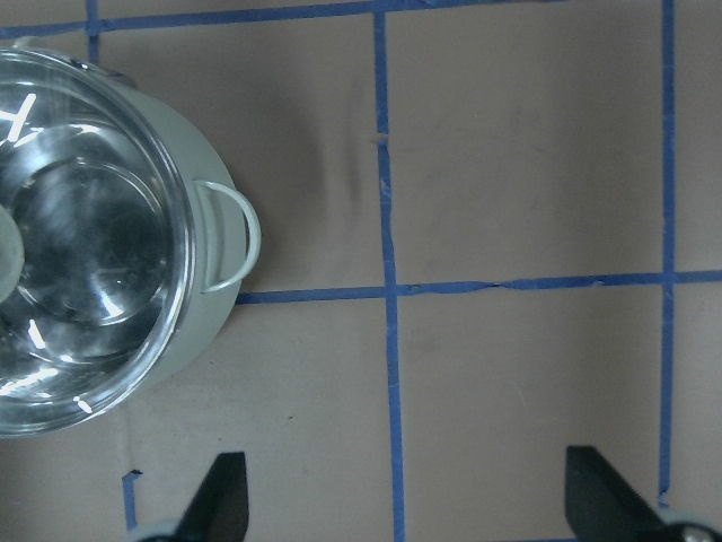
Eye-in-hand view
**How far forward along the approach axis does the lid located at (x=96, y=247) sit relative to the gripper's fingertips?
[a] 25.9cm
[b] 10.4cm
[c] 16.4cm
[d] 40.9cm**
[a] 25.9cm

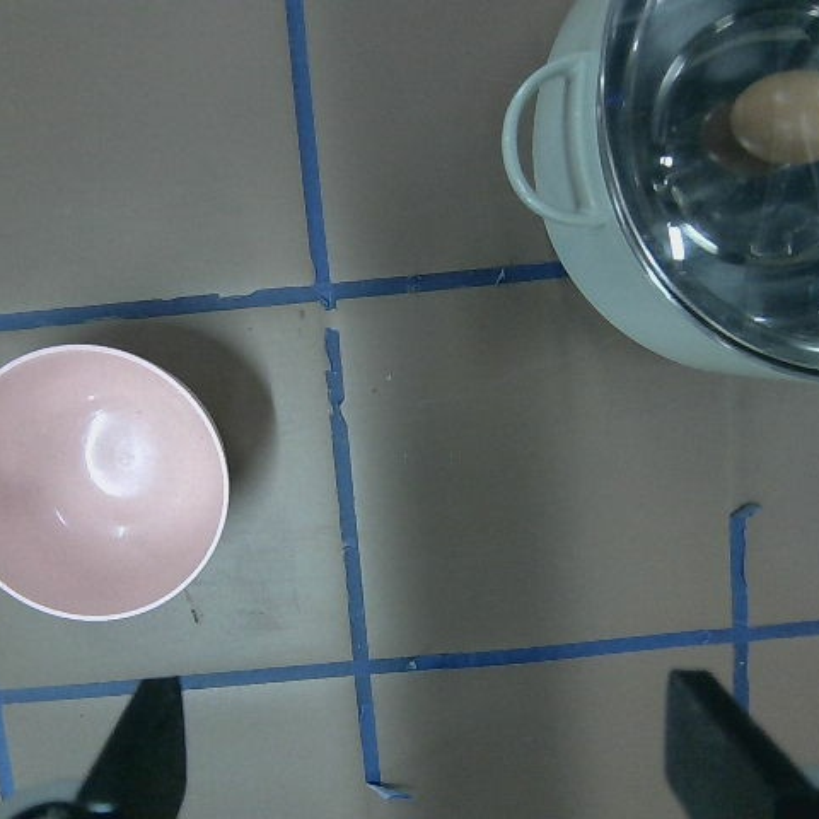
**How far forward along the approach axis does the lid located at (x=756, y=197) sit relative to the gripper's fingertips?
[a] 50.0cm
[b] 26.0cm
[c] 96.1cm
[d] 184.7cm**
[b] 26.0cm

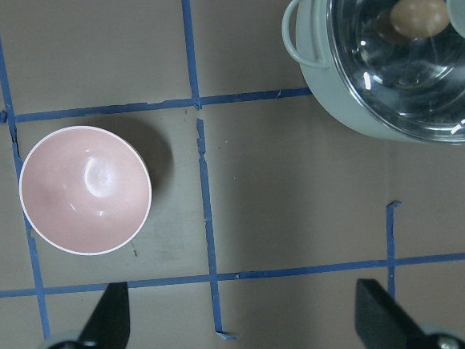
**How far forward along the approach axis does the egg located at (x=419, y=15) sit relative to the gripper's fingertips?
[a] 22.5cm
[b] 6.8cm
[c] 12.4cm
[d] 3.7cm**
[a] 22.5cm

